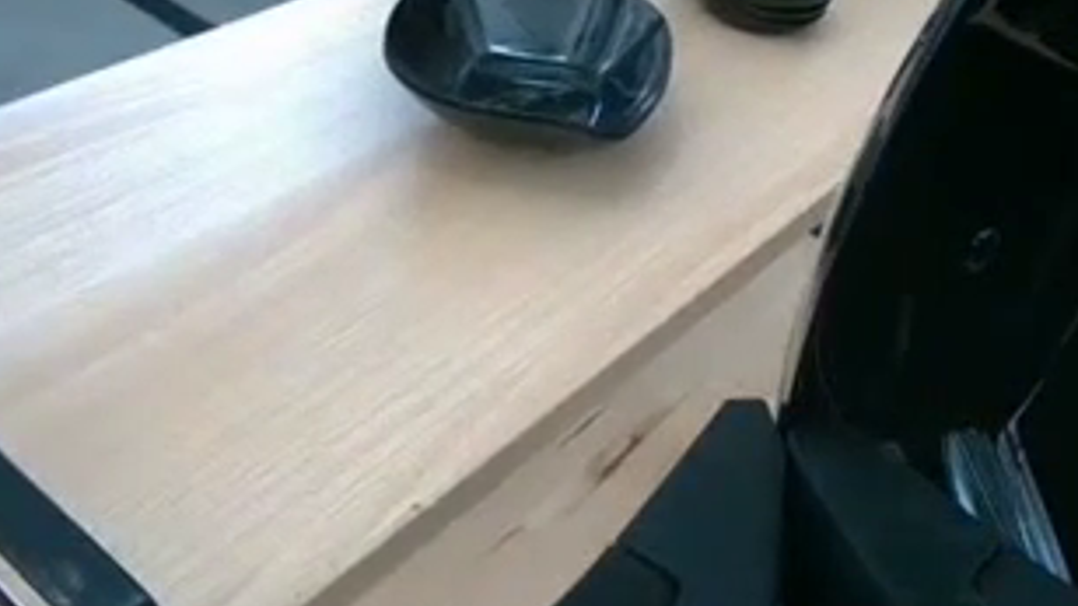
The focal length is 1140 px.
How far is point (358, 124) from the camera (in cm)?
34.3
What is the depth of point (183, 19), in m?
2.425
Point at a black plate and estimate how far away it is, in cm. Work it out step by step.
Pixel: (523, 47)
Opposite edges: (386, 30), (666, 78)
Span in the image = √((666 − 386)² + (78 − 30)²) = 284 px
Physical span ≈ 8.6 cm
Distance = focal length × physical span ÷ span in the image = 1140 × 8.6 ÷ 284 = 34.5 cm
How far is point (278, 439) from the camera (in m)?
0.244
